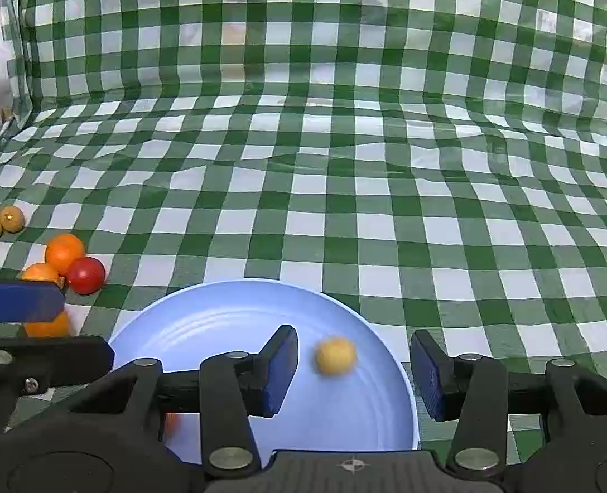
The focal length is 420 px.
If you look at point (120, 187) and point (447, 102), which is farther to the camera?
point (447, 102)

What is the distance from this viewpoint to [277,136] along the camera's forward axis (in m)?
0.47

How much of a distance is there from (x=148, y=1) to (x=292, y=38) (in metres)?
0.21

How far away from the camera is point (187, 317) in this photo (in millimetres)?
278

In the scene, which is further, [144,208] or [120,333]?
[144,208]

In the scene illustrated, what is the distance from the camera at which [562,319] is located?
11.29 inches

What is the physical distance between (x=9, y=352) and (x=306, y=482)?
10.3cm

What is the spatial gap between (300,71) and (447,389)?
1.674 ft

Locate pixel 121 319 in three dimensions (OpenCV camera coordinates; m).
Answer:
(-0.138, 0.055, 0.292)

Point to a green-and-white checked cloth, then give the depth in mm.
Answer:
[414,178], 408 mm

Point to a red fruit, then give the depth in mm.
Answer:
[86,274], 302 mm

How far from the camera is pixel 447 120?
490 millimetres

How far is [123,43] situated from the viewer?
50.0cm

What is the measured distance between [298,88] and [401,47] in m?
0.15

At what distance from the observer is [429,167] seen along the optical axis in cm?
42.4

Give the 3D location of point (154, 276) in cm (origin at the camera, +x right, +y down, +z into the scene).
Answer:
(-12.1, 2.5, 32.4)

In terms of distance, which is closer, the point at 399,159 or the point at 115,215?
the point at 115,215

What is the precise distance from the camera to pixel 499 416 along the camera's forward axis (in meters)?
0.07

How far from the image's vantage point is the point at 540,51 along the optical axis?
463 mm
